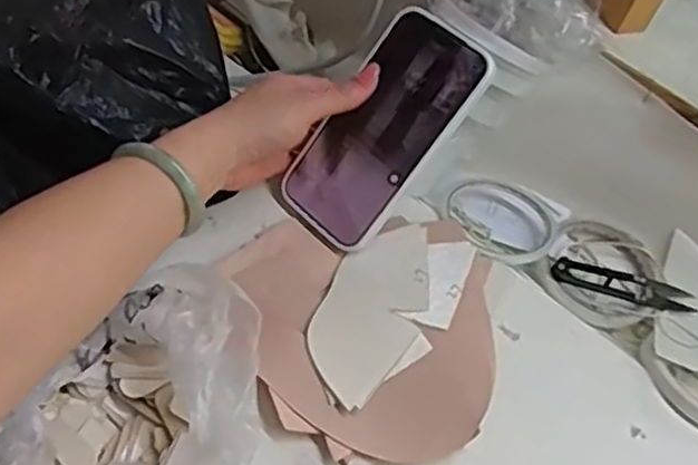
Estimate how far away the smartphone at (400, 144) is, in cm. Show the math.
Opposite edges: (456, 31), (312, 230)
Physical size parallel to the image plane ≈ 17.3 cm
Apparent size = sqrt((456 - 312)^2 + (230 - 31)^2) = 246 px
Focal length ≈ 750 px
Distance = focal length * physical size / apparent size = 750 * 17.3 / 246 = 52.7 cm
